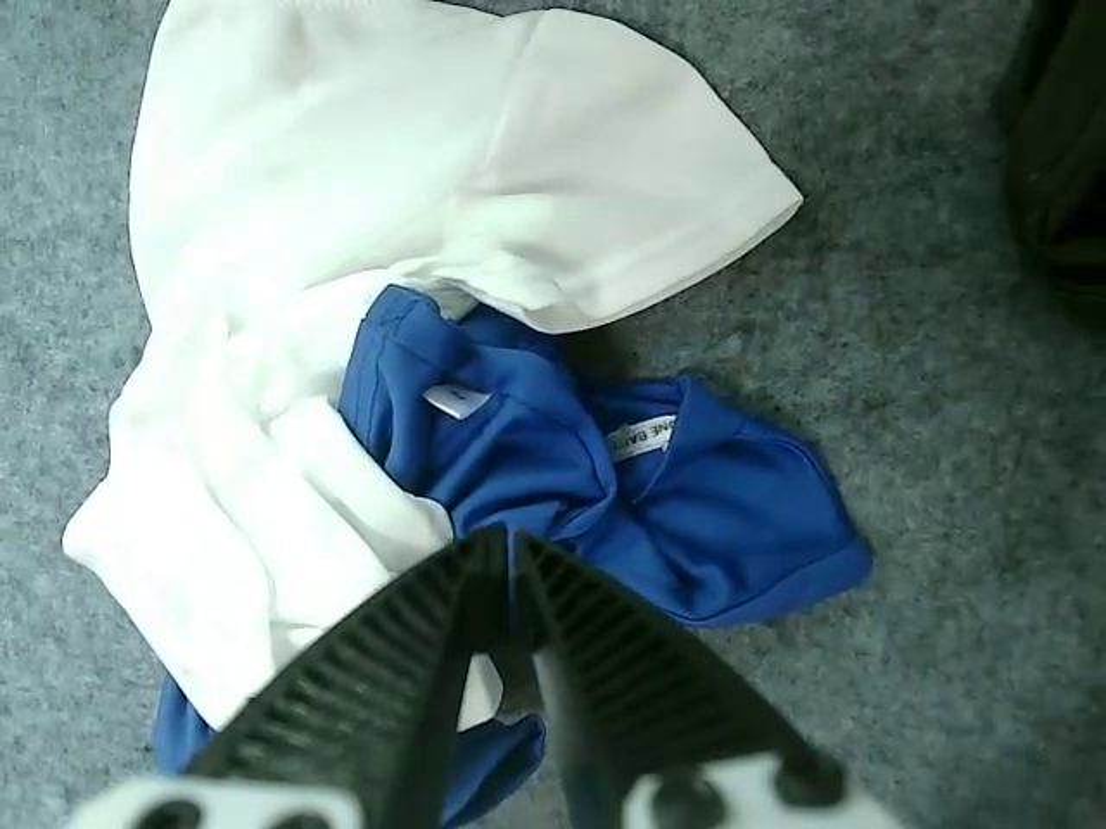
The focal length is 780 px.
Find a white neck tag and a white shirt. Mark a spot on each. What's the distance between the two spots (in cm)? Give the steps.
White neck tag: at (458, 401), depth: about 22.3 cm
White shirt: at (536, 164), depth: about 24.2 cm
Gap across the image: about 7.7 cm
Depth gap = 24.2 - 22.3 = 1.9 cm
Total distance = sqrt(gap across the image^2 + depth gap^2) = sqrt(7.7^2 + 1.9^2) = 7.9 cm
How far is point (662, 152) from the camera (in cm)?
24.2
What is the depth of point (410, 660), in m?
0.10
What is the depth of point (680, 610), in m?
0.23
